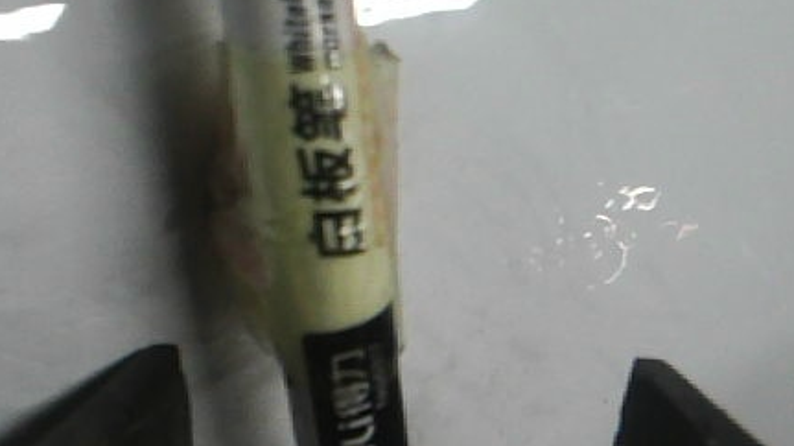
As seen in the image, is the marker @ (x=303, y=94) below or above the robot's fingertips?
above
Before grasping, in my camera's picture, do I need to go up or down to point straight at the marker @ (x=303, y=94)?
up
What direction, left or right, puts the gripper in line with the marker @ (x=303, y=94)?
left
